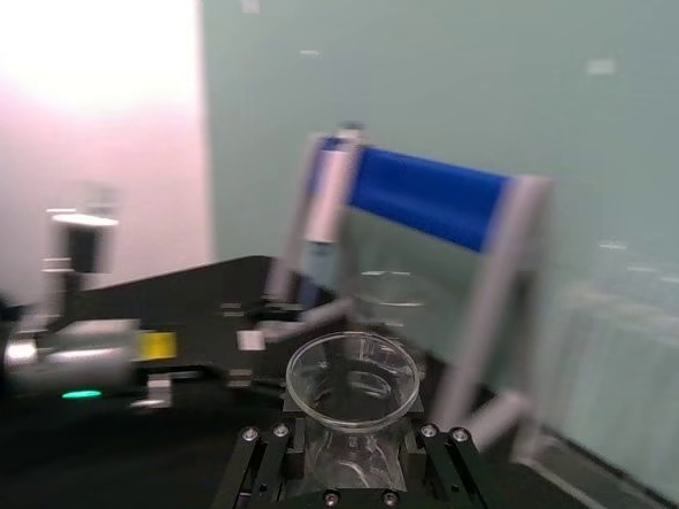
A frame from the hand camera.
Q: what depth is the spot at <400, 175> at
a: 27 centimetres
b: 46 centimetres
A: b
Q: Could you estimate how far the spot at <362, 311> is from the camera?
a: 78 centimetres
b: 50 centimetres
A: b
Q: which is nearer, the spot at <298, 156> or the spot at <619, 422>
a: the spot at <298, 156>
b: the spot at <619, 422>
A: b
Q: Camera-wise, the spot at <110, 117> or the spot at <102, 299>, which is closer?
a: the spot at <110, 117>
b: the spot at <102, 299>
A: b
